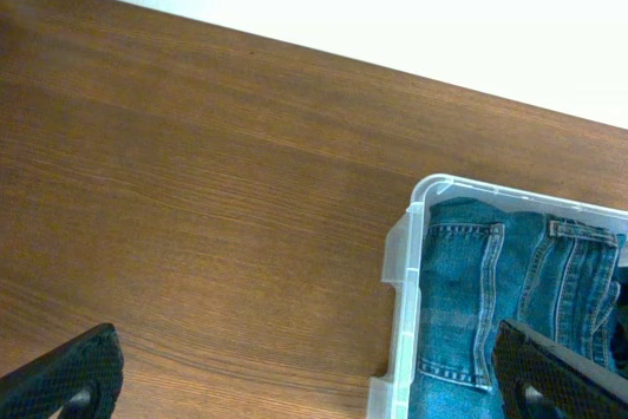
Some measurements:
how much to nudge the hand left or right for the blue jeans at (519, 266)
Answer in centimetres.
right by 18.8
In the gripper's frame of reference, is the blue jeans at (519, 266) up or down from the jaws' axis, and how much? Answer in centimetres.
down by 12.5
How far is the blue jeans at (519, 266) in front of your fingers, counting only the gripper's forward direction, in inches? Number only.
8.4
